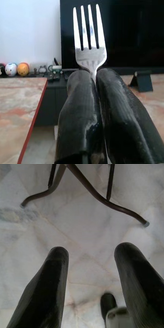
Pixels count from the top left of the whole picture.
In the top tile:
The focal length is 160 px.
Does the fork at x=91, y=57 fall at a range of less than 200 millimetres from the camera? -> Yes.
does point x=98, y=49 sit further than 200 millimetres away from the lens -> No.
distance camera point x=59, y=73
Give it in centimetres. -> About 138.1 centimetres.
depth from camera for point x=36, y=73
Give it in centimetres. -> About 138.5 centimetres.
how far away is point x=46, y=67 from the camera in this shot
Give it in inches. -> About 56.4 inches.
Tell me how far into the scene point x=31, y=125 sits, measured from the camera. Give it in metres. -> About 0.403 metres.
